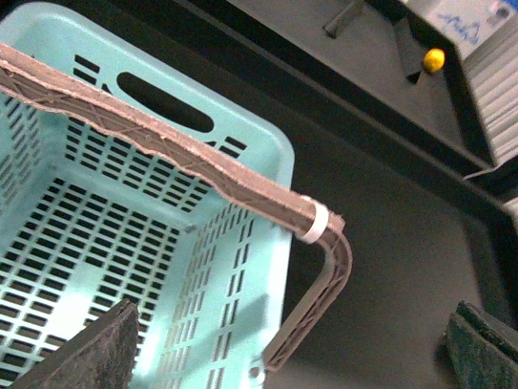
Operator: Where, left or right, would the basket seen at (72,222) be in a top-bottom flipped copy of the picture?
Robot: left
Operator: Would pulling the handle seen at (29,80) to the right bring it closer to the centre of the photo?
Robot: yes
